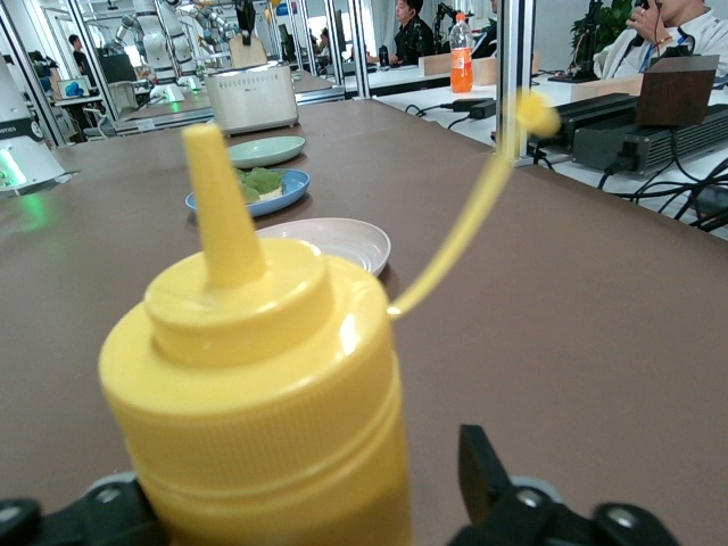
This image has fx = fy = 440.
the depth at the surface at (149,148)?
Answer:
133 cm
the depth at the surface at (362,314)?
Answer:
9 cm
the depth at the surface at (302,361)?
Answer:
8 cm
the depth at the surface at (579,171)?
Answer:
68 cm
